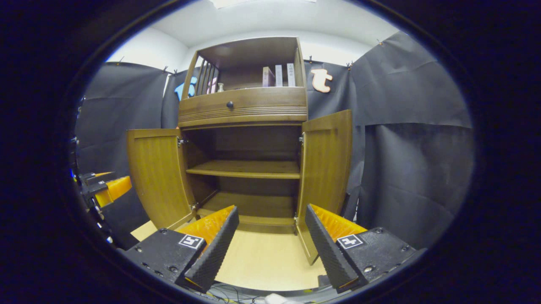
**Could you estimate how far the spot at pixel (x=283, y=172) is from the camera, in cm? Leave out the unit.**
54.6

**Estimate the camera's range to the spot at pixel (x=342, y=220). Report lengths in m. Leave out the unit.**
0.098

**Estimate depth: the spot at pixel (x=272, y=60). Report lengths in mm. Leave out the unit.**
669

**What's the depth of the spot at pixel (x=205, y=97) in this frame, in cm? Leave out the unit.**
45.2

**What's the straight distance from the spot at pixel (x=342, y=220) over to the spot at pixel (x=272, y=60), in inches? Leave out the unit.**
37.9

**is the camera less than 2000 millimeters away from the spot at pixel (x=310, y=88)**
yes

